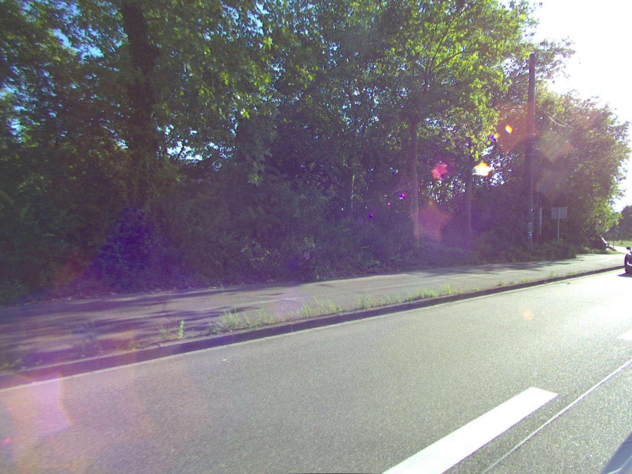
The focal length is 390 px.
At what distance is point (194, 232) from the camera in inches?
385

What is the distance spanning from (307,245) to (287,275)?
100 cm

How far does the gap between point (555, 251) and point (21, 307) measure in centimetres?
2523

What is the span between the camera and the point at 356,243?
13.3 m

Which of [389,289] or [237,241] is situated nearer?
[389,289]

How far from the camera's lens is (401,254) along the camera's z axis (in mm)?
15284

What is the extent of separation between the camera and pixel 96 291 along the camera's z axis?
8.02 metres

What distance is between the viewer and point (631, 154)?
1254 inches

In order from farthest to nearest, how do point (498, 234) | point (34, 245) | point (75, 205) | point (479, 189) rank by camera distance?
point (479, 189) > point (498, 234) > point (75, 205) > point (34, 245)

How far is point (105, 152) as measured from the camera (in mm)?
9191

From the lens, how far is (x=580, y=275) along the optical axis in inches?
552

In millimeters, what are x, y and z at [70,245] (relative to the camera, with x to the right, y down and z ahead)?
(-4981, 164, 8193)

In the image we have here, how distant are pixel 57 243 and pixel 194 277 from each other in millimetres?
2738

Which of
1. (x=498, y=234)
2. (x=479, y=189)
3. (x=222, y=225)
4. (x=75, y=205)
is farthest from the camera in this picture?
(x=479, y=189)

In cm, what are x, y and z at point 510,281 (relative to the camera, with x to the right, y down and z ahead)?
(565, 123, 1116)

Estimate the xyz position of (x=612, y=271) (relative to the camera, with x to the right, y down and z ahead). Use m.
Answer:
(12.03, 1.35, 15.43)

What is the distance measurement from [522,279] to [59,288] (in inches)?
465

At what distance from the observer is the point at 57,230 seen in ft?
26.1

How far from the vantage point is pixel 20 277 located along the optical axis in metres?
7.88

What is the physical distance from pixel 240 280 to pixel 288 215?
2.41 m

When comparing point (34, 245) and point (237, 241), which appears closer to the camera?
point (34, 245)

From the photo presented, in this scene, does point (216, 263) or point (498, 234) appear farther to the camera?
point (498, 234)

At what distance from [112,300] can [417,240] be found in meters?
10.8
